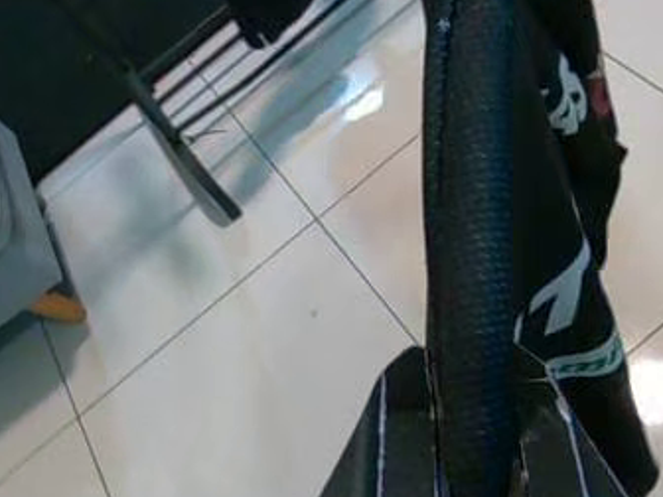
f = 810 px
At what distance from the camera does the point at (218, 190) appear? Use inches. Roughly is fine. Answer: 57
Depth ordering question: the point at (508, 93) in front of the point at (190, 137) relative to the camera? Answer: Yep
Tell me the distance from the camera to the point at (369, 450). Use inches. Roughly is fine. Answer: 3
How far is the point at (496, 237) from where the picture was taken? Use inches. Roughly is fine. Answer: 3
